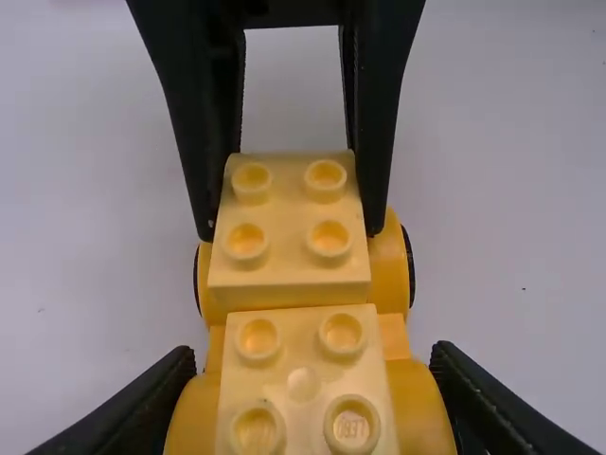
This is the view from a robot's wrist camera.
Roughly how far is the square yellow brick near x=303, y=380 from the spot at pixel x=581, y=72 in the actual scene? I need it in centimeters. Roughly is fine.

About 25 cm

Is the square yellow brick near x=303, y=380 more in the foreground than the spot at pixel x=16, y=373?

Yep

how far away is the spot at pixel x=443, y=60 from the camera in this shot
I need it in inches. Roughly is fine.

About 9 in

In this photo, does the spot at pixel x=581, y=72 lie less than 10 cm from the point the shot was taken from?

Nope

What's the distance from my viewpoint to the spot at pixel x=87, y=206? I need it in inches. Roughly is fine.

About 6 in

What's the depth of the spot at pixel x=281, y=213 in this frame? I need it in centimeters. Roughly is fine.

About 8 cm

